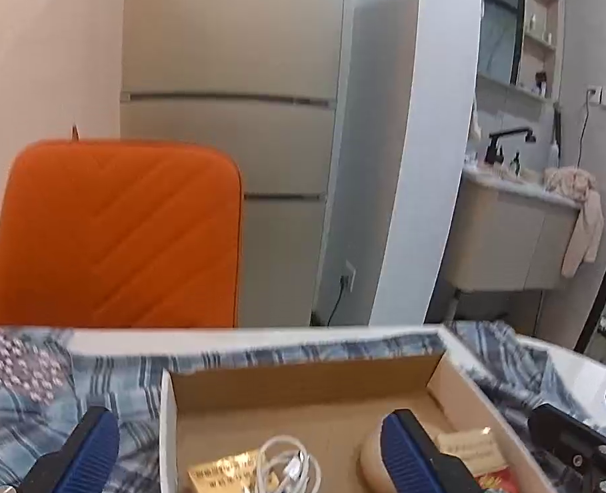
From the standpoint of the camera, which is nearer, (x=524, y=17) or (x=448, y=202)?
(x=448, y=202)

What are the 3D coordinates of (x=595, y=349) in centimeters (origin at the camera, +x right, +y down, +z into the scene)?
(149.2, 43.8, 163.0)

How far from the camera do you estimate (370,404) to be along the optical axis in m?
0.33

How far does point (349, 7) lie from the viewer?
4.551 feet

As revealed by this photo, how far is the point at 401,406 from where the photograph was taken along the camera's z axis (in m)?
0.33

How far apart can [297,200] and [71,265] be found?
0.67 m

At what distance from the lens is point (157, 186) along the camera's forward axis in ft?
1.41

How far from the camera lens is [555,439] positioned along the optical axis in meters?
0.14

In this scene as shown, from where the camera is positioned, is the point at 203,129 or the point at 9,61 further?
the point at 9,61

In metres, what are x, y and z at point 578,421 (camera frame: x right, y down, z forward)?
(0.122, 0.068, 0.136)

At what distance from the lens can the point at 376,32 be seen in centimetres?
126.5

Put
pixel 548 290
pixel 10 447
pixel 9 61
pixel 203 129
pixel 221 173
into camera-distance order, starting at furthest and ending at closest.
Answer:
pixel 548 290
pixel 9 61
pixel 203 129
pixel 221 173
pixel 10 447

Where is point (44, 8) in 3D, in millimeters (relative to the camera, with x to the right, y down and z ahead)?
(-838, -875, 1037)

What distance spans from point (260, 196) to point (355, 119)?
641 mm

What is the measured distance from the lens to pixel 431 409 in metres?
0.33

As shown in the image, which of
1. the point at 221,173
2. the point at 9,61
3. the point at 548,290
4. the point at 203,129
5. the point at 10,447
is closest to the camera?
the point at 10,447

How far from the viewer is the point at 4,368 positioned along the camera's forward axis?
9.99 inches

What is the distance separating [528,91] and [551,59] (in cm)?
28.7

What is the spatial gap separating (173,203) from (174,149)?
2.52 inches

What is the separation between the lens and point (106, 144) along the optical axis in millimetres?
444

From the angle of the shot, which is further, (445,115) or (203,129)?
(445,115)

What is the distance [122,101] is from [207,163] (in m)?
0.56

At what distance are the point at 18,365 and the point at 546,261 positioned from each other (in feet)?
5.96
